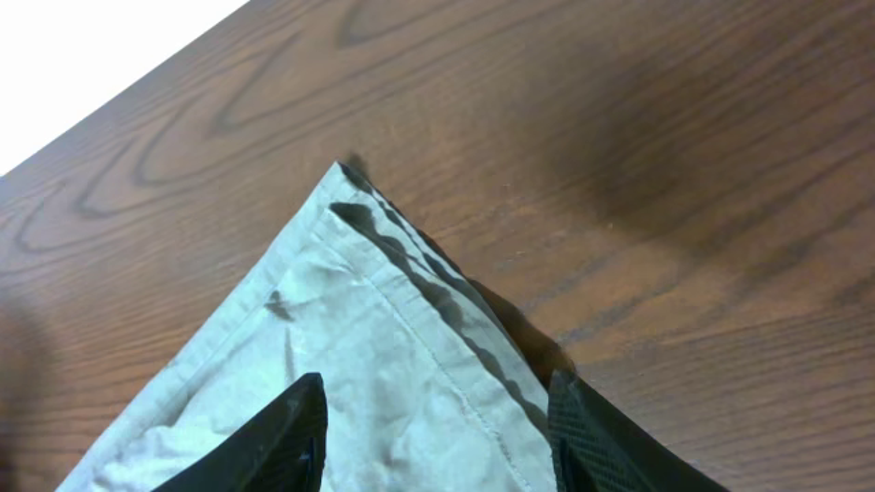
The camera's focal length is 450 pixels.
[request] Report fingertip-to-white garment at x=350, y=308 range.
[reply] About 185 millimeters.
